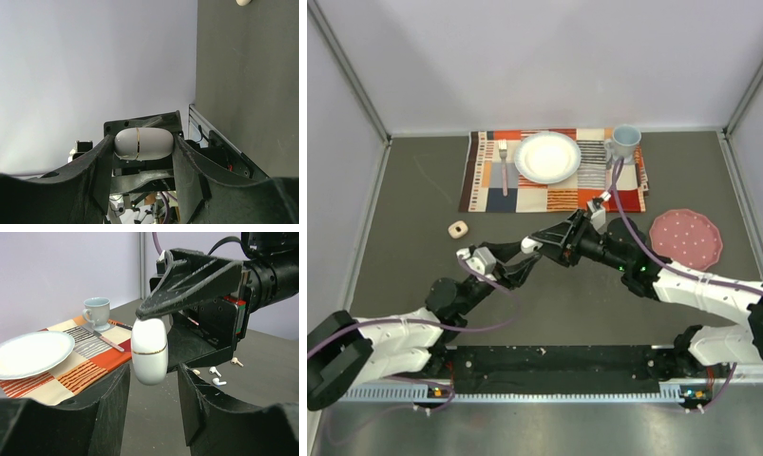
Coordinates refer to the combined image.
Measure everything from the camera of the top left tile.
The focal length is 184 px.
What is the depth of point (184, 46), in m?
0.66
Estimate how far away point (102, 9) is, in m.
0.59
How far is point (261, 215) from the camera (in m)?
0.04
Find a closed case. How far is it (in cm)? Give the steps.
Location: (142, 144)
Edge pixels: (144, 127), (144, 160)
Size in the image = 160 - 127 = 33 px
True size ~ 2.4 cm
Depth = focal length * true size / size in the image = 184 * 2.4 / 33 = 13.4 cm
